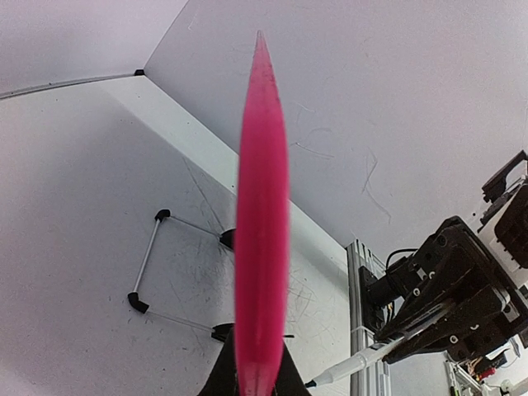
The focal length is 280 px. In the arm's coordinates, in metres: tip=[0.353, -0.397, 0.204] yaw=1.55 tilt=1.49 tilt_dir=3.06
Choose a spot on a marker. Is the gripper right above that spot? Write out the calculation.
Marker: pixel (371, 355)
Spot straight below the gripper: below the image
Gap right in the image ≈ 0.071 m
Gap up in the image ≈ 0.006 m
Image right, in the arm's axes = (cos(yaw), sin(yaw)) = (cos(1.55), sin(1.55)) = (0.021, 1.000)
Image up, in the arm's axes = (-sin(yaw), cos(yaw)) = (-1.000, 0.021)
Move = gap right × image right + gap up × image up = 0.071 × (0.021, 1.000) + 0.006 × (-1.000, 0.021) = (-0.005, 0.071) m
New position = tip + move = (0.353, -0.397) + (-0.005, 0.071) = (0.348, -0.326) m
Length of the move = √((-0.005)² + 0.071²) = 0.071 m
Lined up (within 0.02 m)? 0.071 ≥ 0.02, so no
